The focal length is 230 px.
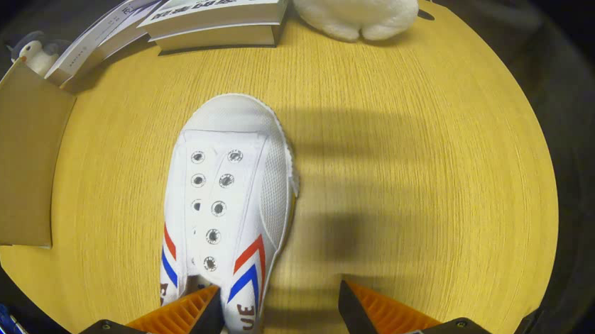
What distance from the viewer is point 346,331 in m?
0.145

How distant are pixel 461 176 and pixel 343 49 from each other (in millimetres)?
193

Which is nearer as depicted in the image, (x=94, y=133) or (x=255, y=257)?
(x=255, y=257)

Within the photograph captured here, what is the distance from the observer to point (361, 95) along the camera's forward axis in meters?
0.207

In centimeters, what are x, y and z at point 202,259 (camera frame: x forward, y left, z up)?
(11.5, 5.5, -6.0)

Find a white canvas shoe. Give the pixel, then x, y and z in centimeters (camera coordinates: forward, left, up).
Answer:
(226, 215), at (12.1, 3.9, -3.0)

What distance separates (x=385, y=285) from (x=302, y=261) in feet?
0.244

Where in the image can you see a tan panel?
(11,166)

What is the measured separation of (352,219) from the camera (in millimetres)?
175

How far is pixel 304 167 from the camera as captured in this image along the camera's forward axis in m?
0.189

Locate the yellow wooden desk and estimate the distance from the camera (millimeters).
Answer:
(426, 180), 180 millimeters

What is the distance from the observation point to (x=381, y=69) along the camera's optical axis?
0.710ft

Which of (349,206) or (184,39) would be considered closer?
(349,206)

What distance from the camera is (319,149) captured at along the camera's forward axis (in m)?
0.193

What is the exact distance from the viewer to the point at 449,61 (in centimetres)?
22.1

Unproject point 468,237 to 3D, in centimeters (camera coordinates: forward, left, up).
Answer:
(16.3, -15.9, -6.6)

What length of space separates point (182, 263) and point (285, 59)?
0.761ft

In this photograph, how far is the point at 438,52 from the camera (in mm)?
226

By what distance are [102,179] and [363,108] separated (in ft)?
0.959

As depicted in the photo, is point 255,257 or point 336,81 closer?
point 255,257
